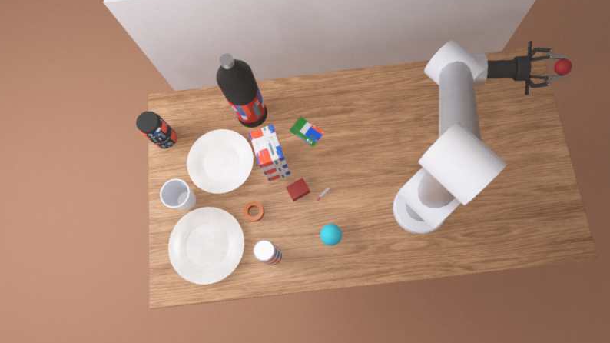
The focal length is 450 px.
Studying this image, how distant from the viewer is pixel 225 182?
124.5cm

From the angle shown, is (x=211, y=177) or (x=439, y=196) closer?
(x=439, y=196)

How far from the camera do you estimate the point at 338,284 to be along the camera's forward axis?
3.796 ft

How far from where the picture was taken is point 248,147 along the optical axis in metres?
1.254

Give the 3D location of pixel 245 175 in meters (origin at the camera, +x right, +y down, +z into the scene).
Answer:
(-0.164, 0.012, 1.234)

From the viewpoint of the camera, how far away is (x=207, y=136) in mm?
1274

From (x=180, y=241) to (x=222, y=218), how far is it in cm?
12.7

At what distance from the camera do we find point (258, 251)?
3.482 ft

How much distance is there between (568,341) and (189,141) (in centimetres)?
156.0

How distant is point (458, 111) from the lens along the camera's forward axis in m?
0.896

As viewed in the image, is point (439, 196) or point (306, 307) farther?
point (306, 307)

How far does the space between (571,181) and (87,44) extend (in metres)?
2.118

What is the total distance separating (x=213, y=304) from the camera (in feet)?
5.919

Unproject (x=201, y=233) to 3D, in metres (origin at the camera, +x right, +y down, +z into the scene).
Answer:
(-0.280, 0.168, 1.216)

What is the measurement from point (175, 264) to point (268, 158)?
0.391 meters

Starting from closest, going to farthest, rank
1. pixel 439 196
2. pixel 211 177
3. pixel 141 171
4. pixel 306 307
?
pixel 439 196 < pixel 211 177 < pixel 306 307 < pixel 141 171

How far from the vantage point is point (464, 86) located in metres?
0.985

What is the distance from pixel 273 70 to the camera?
61.45 inches

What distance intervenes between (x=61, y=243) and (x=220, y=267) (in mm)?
1100

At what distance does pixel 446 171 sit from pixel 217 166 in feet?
2.259

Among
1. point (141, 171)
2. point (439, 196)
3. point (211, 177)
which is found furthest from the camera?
point (141, 171)

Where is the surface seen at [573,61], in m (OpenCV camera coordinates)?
(1.191, -0.486, 1.965)
